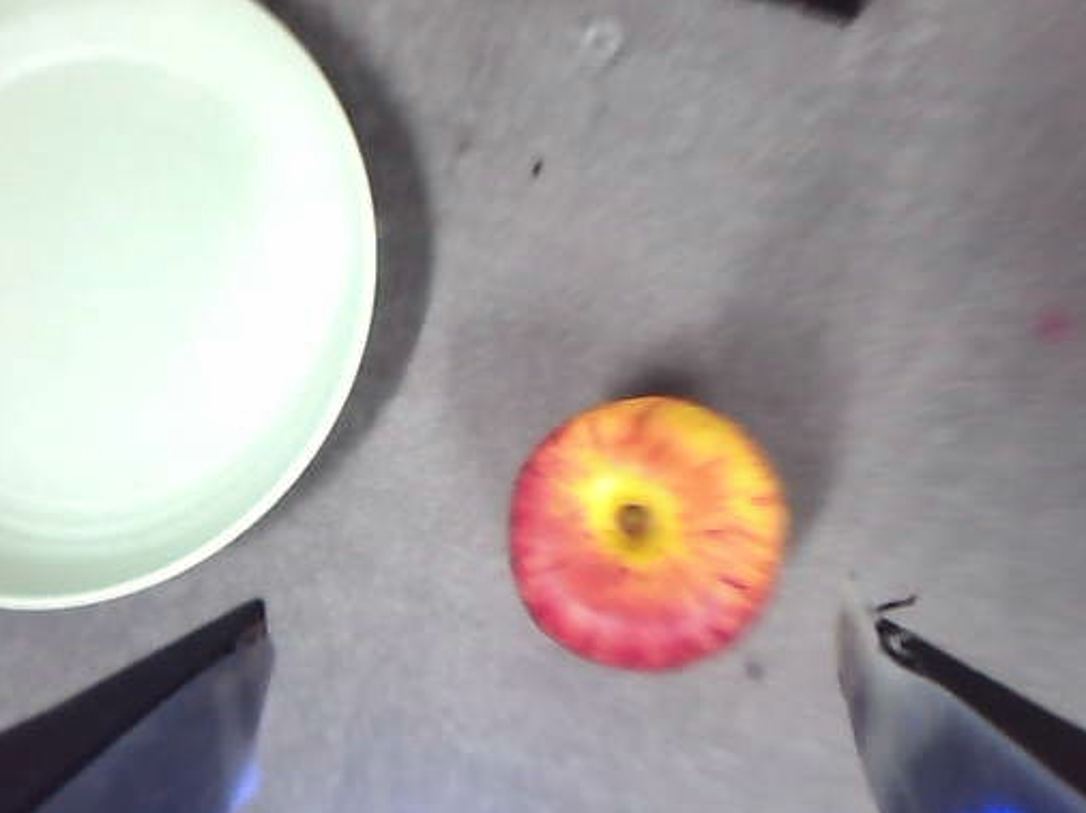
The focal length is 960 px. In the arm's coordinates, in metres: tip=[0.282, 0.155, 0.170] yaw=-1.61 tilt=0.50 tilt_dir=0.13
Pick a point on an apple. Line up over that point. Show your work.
Apple: at (647, 507)
Going straight down, the gripper lands at: (595, 598)
Offset right in the picture ≈ 0.012 m
Offset up in the picture ≈ 0.022 m
Picture right, in the arm's axes = (cos(yaw), sin(yaw)) = (cos(-1.61), sin(-1.61)) = (-0.039, -0.999)
Picture up, in the arm's axes = (-sin(yaw), cos(yaw)) = (0.999, -0.039)
Move = offset right * picture right + offset up * picture up = 0.012 * (-0.039, -0.999) + 0.022 * (0.999, -0.039) = (0.022, -0.013) m
New position = tip + move = (0.282, 0.155) + (0.022, -0.013) = (0.304, 0.142) m
Length of the move = sqrt(0.022^2 + (-0.013)^2) = 0.026 m
Lined up before moving (within 0.02 m)? 0.026 >= 0.02, so no
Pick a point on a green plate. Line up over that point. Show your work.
Green plate: at (119, 209)
Going straight down, the gripper lands at: (595, 598)
Offset right in the picture ≈ -0.156 m
Offset up in the picture ≈ 0.119 m
Picture right, in the arm's axes = (cos(yaw), sin(yaw)) = (cos(-1.61), sin(-1.61)) = (-0.039, -0.999)
Picture up, in the arm's axes = (-sin(yaw), cos(yaw)) = (0.999, -0.039)
Move = offset right * picture right + offset up * picture up = -0.156 * (-0.039, -0.999) + 0.119 * (0.999, -0.039) = (0.125, 0.151) m
New position = tip + move = (0.282, 0.155) + (0.125, 0.151) = (0.407, 0.306) m
Length of the move = sqrt(0.125^2 + 0.151^2) = 0.196 m
Lined up before moving (within 0.02 m)? 0.196 >= 0.02, so no
